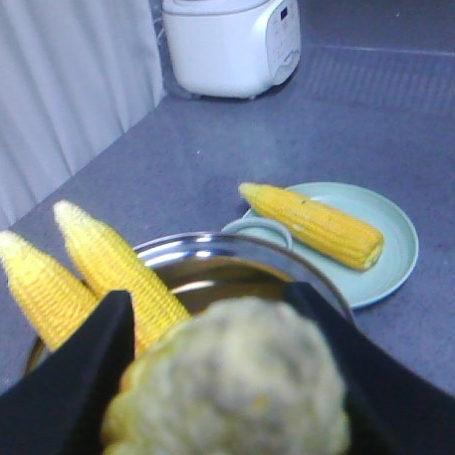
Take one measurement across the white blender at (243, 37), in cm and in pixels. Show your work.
Real size ~ 24.0 cm
Opposite edges: (166, 37), (300, 37)
Size in the image = 300 - 166 = 134 px
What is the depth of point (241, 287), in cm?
40.3
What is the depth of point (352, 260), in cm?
51.6
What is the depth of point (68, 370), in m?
0.080
